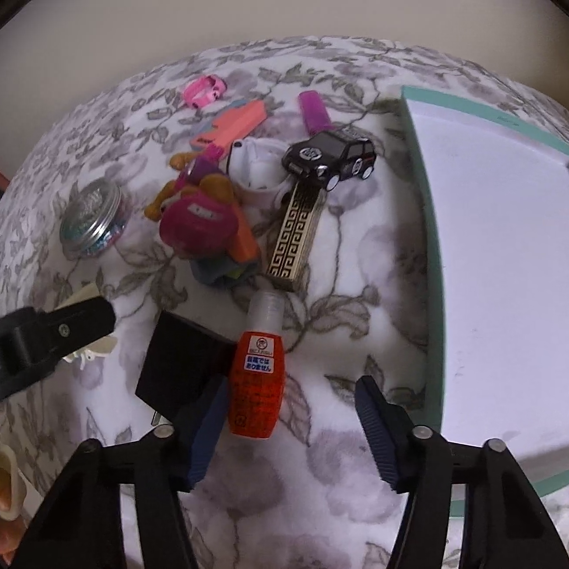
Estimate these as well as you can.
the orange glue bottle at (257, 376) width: 26 millimeters
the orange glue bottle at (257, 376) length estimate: 74 millimeters
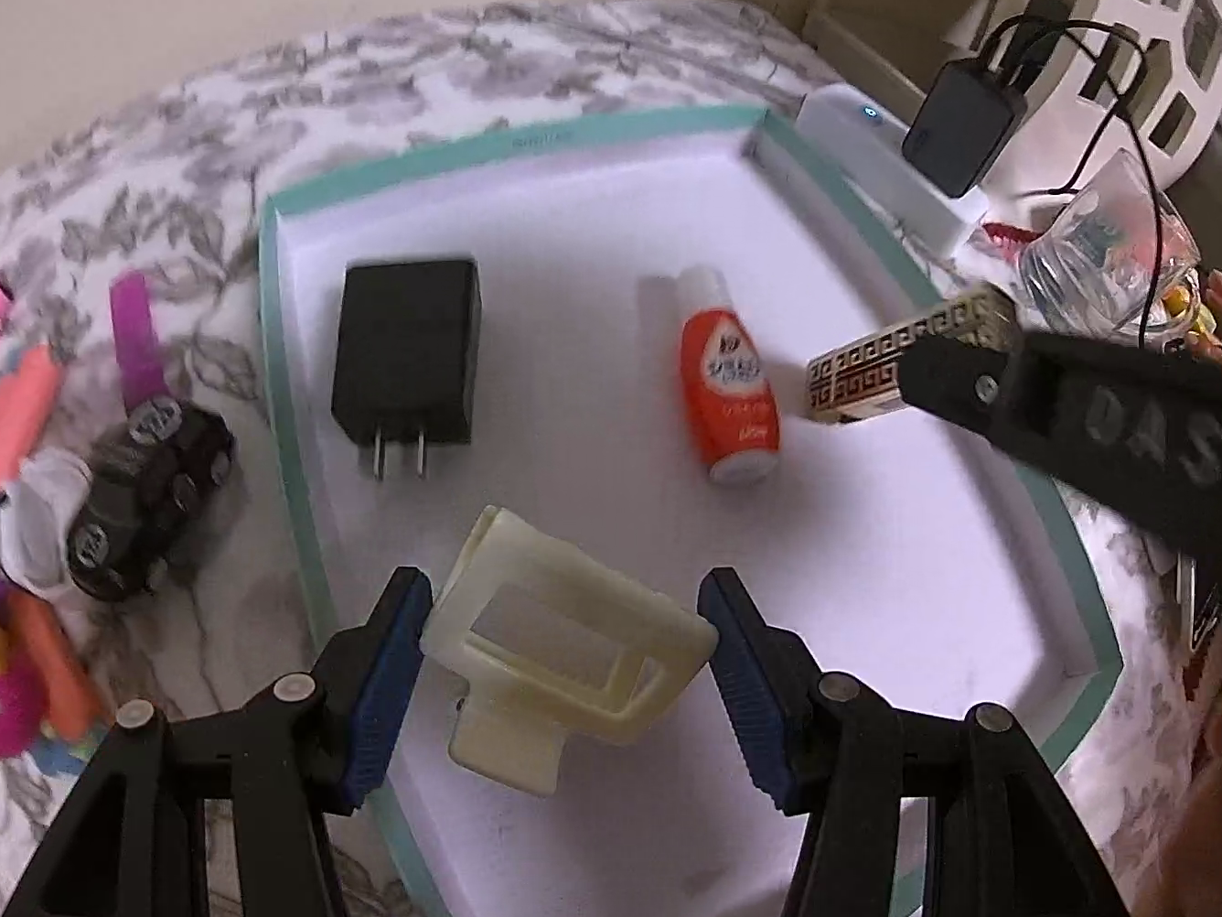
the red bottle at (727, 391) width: 25 millimeters
